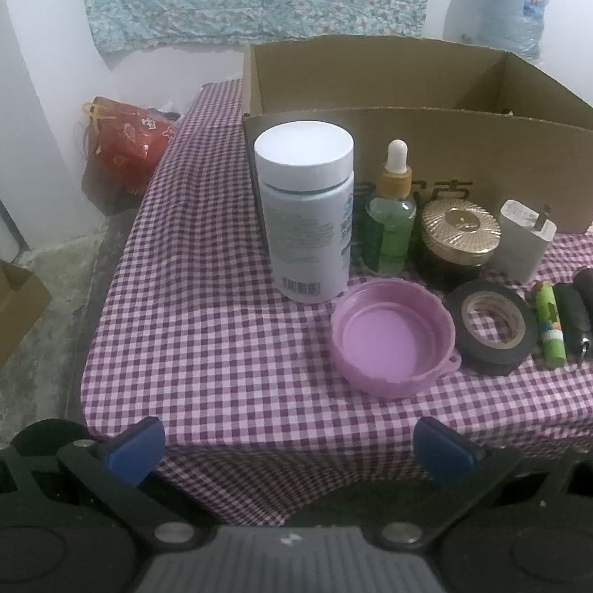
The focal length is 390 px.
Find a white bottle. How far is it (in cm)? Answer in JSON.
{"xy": [304, 158], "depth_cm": 17.0}
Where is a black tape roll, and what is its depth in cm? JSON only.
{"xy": [496, 359], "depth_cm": 20.6}
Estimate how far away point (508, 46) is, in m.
0.942
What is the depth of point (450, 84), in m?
0.349
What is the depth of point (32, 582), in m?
0.040
